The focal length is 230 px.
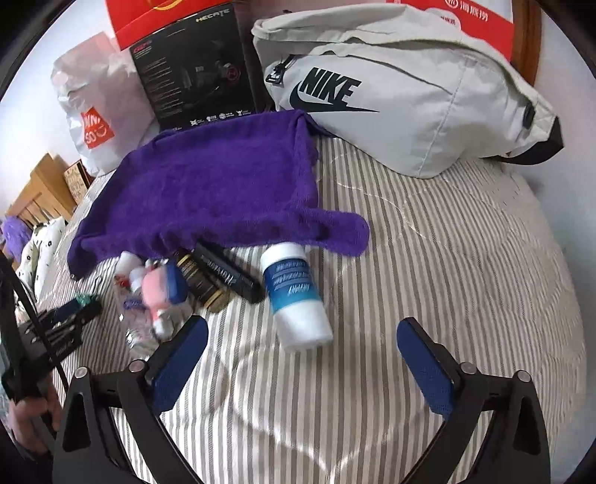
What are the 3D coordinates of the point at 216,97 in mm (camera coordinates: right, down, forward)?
(-154, -278, 318)

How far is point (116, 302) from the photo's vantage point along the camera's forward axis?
0.15 metres

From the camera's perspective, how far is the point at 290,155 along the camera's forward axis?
0.893 ft

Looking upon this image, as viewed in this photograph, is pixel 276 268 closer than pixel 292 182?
Yes

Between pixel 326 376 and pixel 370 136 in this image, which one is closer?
pixel 326 376

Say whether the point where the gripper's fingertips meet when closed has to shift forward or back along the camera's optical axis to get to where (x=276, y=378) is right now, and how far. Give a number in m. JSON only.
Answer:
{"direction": "forward", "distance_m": 0.020}

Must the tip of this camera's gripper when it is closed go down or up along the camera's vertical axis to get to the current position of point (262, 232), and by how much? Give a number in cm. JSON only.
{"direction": "up", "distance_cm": 5.4}

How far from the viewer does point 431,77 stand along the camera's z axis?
0.464 feet

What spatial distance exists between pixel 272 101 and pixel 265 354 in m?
0.43

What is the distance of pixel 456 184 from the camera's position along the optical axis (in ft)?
0.78

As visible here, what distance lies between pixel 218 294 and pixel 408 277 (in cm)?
16.2

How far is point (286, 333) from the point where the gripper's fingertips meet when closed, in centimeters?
2.1

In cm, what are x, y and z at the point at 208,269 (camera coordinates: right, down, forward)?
(-8.6, 1.4, 19.5)

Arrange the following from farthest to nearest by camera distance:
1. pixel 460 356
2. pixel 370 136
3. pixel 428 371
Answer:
pixel 370 136 > pixel 460 356 > pixel 428 371

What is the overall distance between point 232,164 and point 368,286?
0.753 ft

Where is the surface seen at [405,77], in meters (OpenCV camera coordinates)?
(0.101, -0.173, 0.159)

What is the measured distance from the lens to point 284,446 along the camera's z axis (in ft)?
0.40

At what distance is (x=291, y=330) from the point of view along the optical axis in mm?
139

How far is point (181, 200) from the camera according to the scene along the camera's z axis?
0.25 m

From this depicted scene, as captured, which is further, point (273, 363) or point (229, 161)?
point (229, 161)

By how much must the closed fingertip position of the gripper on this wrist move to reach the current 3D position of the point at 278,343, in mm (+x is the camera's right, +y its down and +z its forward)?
(-20, 32, 35)

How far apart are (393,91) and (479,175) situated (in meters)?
0.19

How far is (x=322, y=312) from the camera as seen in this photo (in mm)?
148

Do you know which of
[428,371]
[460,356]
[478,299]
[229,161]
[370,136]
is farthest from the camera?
[229,161]

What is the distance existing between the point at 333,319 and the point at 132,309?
6.82 inches

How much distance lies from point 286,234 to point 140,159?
1.095 feet

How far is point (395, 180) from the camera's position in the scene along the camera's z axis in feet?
0.80
